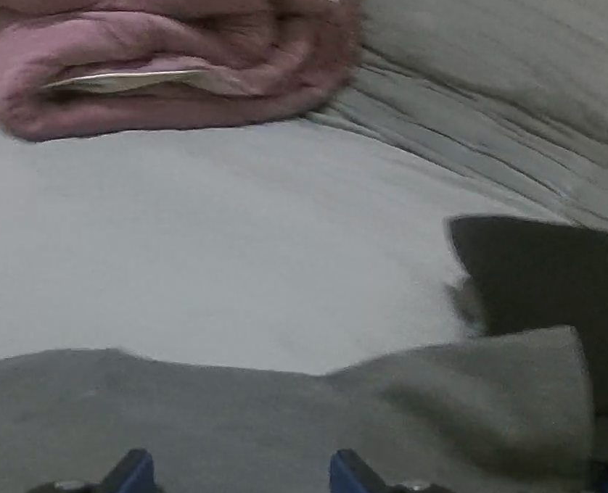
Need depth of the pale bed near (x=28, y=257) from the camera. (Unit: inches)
~11.0 inches
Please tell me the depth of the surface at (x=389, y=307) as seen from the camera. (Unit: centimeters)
~30.8 centimeters
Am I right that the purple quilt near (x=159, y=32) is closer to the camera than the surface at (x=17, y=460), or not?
nope
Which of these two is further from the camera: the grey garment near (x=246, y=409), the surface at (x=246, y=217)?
the surface at (x=246, y=217)
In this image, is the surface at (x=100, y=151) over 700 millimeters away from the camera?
nope
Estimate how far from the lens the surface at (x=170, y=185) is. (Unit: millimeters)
~423 millimeters
